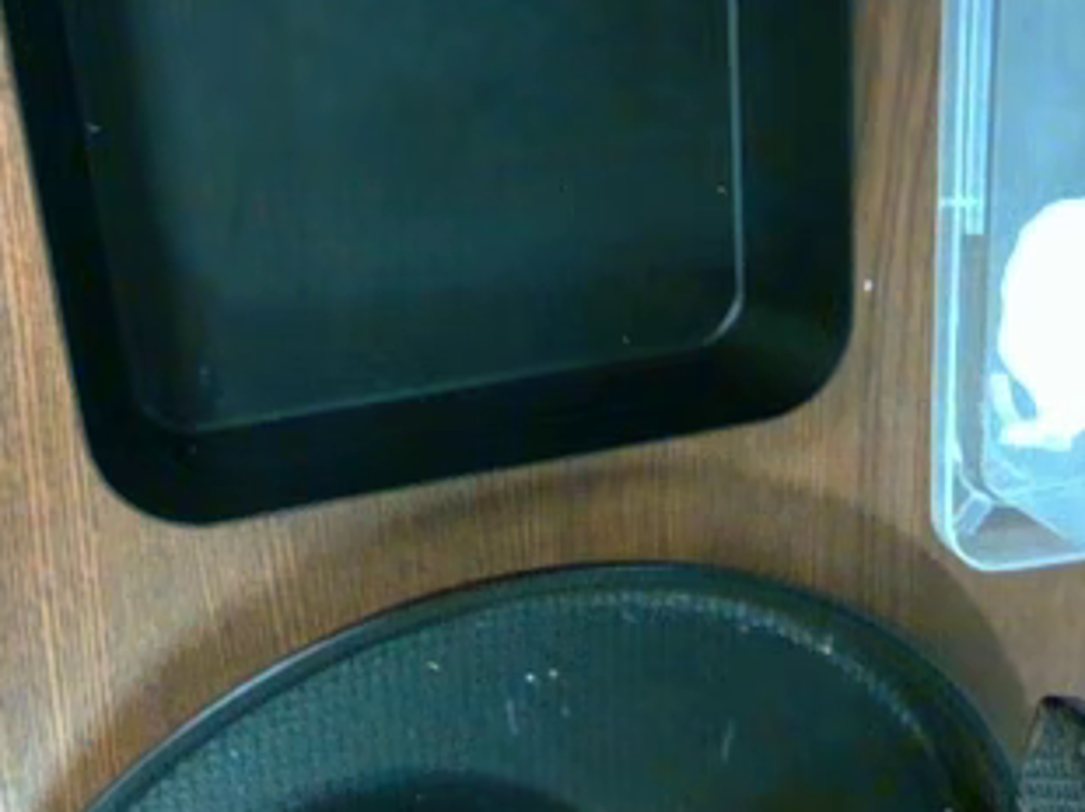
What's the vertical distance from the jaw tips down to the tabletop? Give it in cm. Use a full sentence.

The fingertips are 20.8 cm off the tabletop.

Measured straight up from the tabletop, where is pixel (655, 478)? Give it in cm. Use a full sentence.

Measured up from the tabletop, pixel (655, 478) is at 0.0 cm.

